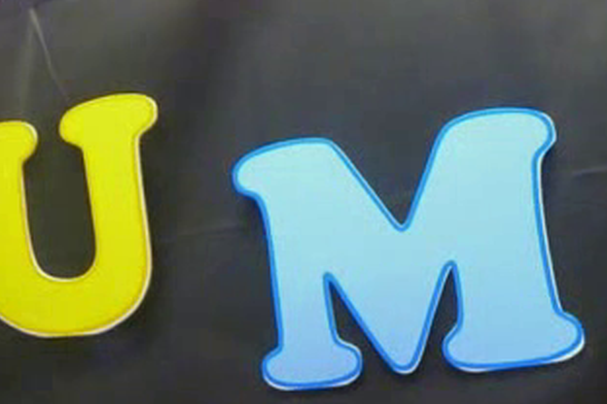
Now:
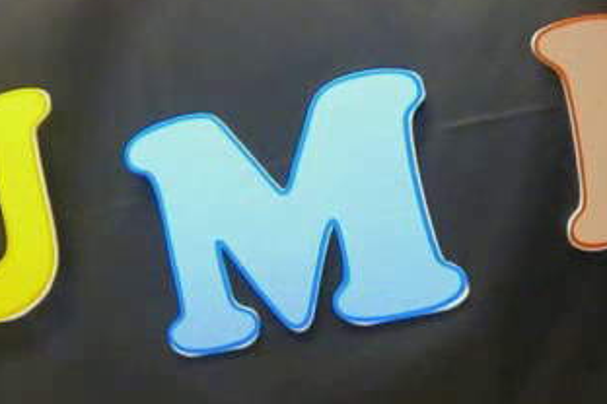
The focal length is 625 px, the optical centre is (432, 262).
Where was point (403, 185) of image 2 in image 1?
[527, 231]
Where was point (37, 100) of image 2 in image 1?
[143, 107]
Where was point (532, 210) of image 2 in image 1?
out of view
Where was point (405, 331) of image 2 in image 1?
[513, 380]
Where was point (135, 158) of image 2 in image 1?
[244, 178]
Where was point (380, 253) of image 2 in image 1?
[497, 299]
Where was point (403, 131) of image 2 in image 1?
[531, 175]
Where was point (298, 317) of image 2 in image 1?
[404, 358]
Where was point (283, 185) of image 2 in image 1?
[401, 220]
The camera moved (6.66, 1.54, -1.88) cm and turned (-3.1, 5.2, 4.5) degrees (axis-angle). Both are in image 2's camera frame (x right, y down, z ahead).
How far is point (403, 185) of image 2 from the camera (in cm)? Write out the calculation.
Same point in image 1: (527, 231)
Lens distortion: too large to triangulate
Depth: about 67.8 cm
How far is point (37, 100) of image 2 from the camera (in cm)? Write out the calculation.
Same point in image 1: (143, 107)
Lens distortion: too large to triangulate
Depth: about 62.7 cm
